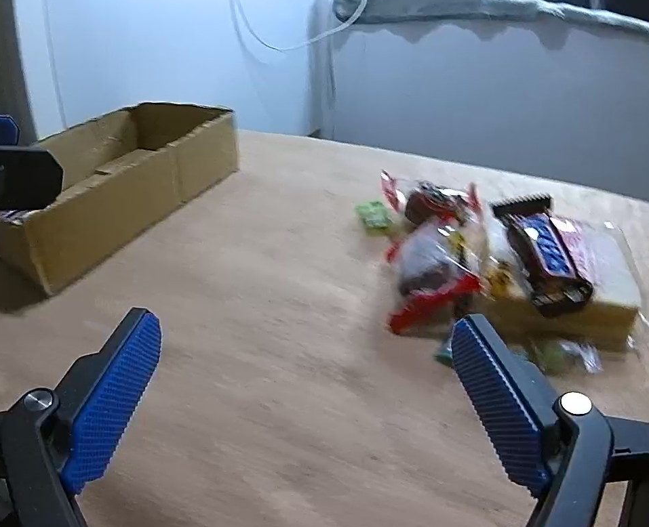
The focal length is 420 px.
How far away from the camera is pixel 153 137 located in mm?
459

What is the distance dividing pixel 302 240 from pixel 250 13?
504mm

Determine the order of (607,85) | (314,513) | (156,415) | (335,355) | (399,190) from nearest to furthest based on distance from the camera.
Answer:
(314,513), (156,415), (335,355), (399,190), (607,85)

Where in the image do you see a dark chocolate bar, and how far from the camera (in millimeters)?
(544, 257), 201 millimeters

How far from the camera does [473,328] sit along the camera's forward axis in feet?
0.346

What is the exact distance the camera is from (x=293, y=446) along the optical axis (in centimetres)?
17.4

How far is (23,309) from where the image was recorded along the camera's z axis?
0.237 meters

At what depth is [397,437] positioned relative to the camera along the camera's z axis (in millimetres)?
176

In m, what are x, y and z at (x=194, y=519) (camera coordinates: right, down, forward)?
(-0.050, 0.107, 0.141)

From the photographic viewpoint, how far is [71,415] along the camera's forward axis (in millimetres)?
68

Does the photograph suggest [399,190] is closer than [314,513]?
No

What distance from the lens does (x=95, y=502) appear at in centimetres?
14.1

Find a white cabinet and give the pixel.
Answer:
[138, 0]

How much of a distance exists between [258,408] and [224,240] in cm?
15.5

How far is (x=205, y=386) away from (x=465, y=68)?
0.759m

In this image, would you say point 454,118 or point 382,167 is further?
point 454,118

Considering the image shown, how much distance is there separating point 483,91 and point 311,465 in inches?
30.22

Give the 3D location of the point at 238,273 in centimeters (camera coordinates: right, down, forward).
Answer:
(-5.8, 0.7, 27.9)

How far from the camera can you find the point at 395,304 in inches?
9.92
